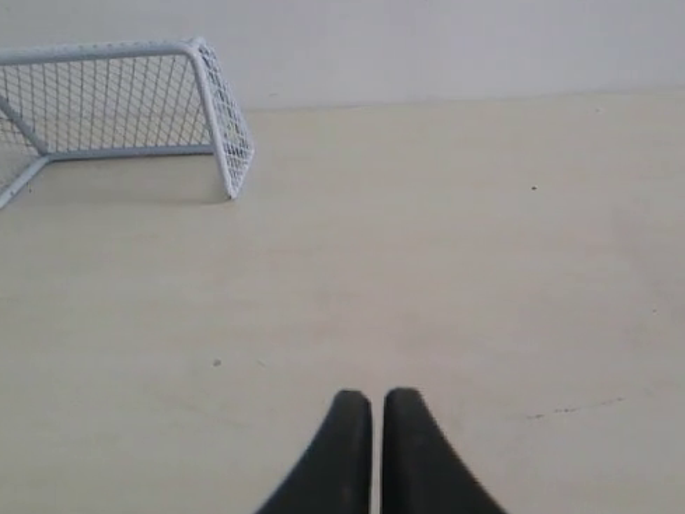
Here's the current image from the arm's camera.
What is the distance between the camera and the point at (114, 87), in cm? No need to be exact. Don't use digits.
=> sixty-four centimetres
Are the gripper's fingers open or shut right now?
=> The gripper is nearly closed, with just a thin gap between its fingers.
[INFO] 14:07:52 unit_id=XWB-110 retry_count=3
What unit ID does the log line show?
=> The log line shows the unit ID XWB-110.
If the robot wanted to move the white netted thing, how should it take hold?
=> Grip the frame, not the netting
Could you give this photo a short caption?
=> Miniature goal on a pale surface
